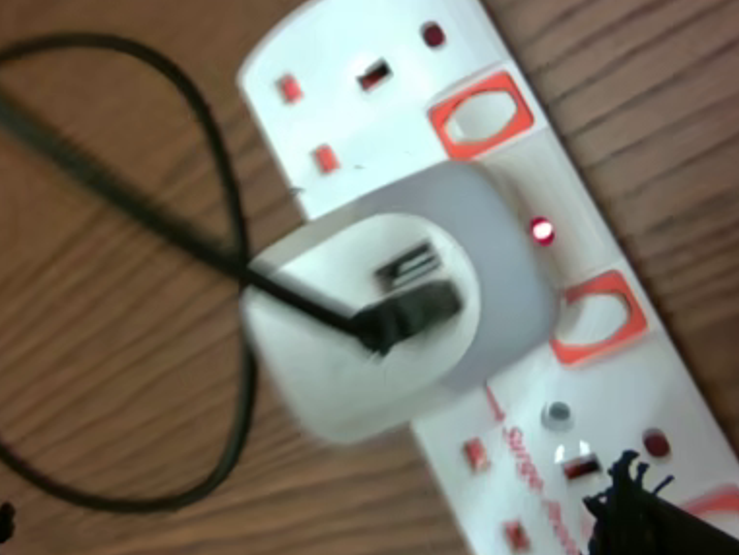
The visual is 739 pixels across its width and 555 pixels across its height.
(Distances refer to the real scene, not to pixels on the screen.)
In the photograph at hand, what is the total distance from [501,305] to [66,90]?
0.197 m

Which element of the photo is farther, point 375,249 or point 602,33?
point 602,33

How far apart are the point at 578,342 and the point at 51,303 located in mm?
205

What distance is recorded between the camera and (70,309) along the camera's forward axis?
0.804 feet

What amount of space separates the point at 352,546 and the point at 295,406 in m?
0.088

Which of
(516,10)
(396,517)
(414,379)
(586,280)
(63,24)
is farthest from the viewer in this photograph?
(63,24)

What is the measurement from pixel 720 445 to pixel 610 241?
0.052 m

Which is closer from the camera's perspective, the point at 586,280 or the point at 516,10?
the point at 586,280

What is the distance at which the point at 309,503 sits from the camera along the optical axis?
0.214m

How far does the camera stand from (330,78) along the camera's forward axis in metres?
0.168

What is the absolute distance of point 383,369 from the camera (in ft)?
0.441

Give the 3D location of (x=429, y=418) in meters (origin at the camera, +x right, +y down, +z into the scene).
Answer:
(0.015, 0.037, 0.167)

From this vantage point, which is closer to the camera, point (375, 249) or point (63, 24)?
point (375, 249)

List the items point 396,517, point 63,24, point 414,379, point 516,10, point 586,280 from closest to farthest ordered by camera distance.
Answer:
point 414,379 < point 586,280 < point 516,10 < point 396,517 < point 63,24

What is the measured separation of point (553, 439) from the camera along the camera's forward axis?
0.157 metres

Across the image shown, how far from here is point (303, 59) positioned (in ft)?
0.556

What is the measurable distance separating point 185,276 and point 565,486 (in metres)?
0.141

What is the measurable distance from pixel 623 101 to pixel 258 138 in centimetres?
10.8

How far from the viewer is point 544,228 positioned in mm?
154

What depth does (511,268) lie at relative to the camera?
12.6cm

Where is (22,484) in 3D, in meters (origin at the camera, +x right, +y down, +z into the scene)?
(-0.157, 0.094, 0.267)

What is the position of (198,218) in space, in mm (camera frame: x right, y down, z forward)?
(-61, -21, 218)

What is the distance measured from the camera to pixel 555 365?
15.5cm
